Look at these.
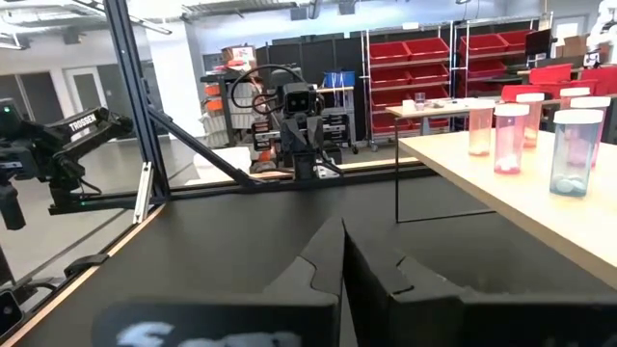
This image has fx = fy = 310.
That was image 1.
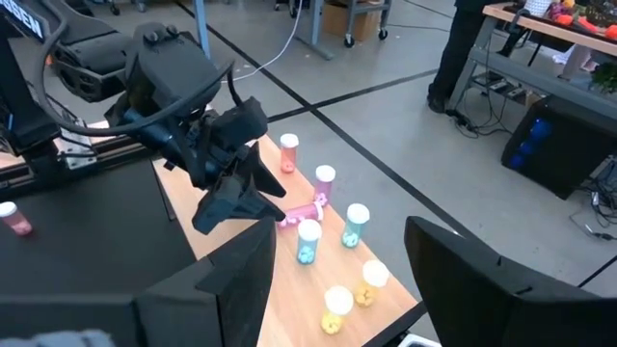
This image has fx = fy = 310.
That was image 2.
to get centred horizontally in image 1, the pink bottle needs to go left.
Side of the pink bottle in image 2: left.
